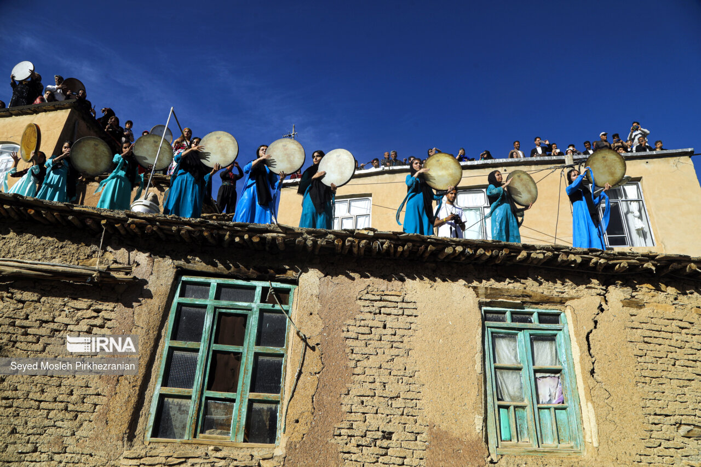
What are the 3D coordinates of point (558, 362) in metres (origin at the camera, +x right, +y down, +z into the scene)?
(2.63, 1.62, 6.44)

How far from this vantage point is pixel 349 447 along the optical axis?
18.5 feet

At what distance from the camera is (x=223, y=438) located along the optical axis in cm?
576

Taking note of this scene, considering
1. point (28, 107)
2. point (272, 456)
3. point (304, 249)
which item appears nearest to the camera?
point (272, 456)

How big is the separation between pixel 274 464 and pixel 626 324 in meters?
4.65

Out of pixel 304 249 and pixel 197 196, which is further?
pixel 197 196

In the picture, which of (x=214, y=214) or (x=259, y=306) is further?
(x=214, y=214)

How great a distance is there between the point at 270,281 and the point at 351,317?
1159 mm

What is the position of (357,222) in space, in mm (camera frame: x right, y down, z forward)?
(178, -284, 13242)

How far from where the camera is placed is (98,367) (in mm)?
5781

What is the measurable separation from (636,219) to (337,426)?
9189 millimetres

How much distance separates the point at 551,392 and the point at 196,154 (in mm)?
6368

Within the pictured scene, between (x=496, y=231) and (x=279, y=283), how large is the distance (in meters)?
3.95

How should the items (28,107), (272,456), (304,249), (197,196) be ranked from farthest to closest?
(28,107)
(197,196)
(304,249)
(272,456)

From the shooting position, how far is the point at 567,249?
6504mm

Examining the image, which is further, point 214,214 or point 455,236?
point 455,236

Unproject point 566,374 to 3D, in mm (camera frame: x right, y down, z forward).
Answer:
(2665, 1748, 6312)

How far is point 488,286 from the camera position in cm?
668

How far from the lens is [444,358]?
244 inches

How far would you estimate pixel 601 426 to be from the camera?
593cm

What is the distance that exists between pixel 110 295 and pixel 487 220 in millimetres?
8691

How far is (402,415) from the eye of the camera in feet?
19.2

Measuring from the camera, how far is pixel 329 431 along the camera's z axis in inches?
226
